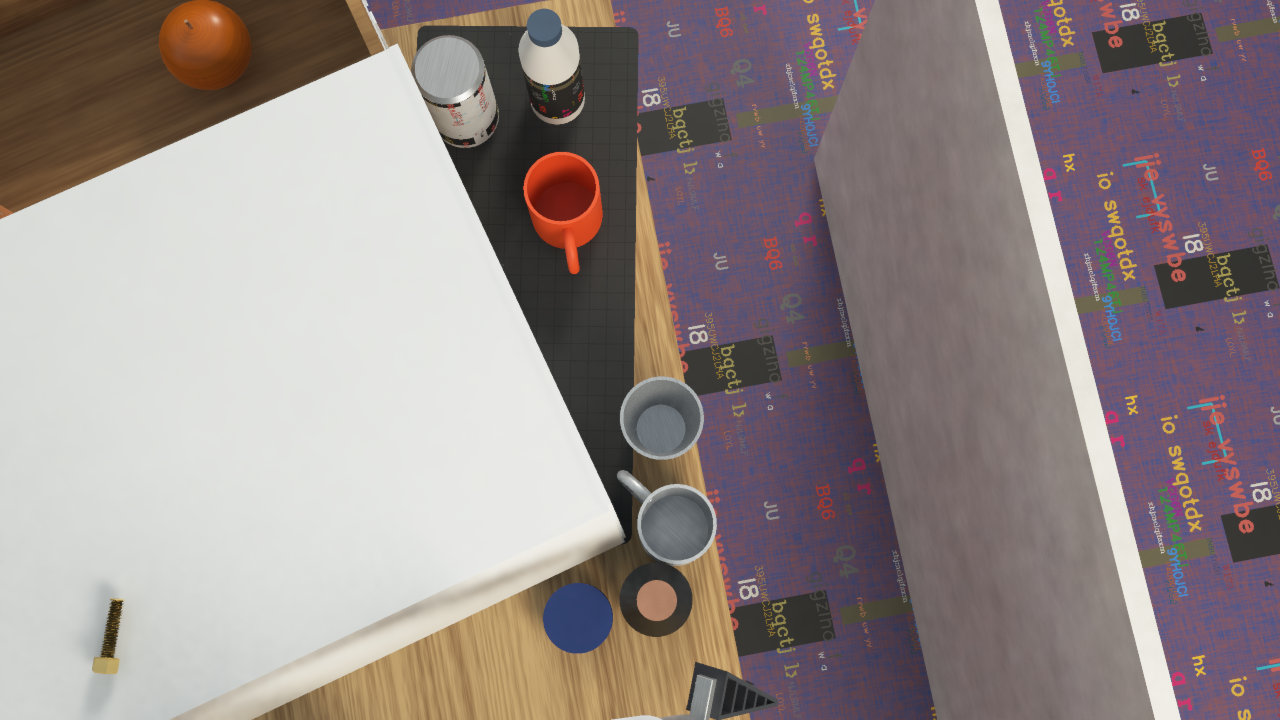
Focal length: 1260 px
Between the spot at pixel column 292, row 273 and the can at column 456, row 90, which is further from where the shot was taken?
That's the can at column 456, row 90.
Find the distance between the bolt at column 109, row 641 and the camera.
69.2 centimeters.
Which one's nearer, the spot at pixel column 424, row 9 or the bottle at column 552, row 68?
The bottle at column 552, row 68.
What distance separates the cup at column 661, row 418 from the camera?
The depth is 119.3 centimeters.
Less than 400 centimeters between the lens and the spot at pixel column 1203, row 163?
Yes
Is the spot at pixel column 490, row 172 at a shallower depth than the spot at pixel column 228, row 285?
No
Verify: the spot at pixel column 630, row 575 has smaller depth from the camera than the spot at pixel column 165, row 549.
No
